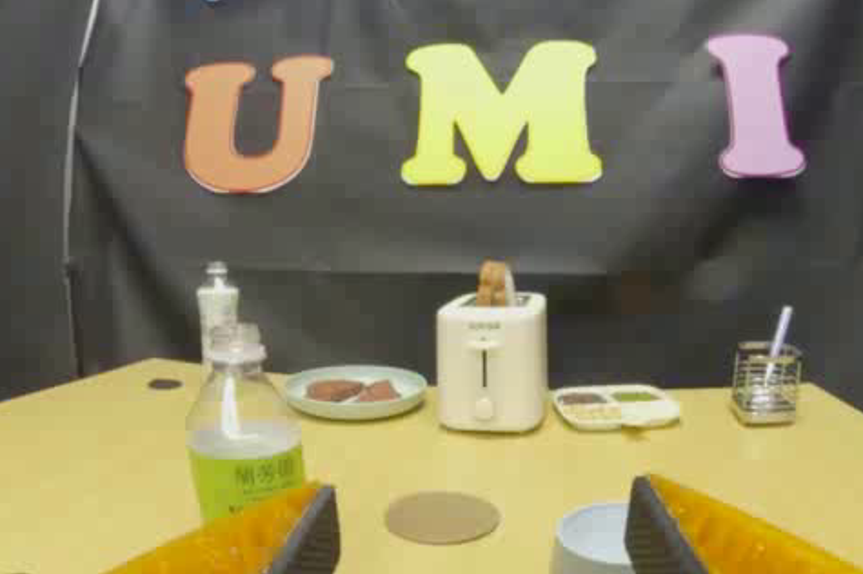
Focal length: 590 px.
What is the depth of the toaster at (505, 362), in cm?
69.3
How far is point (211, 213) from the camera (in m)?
1.016
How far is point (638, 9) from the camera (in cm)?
93.6
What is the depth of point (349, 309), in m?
0.996
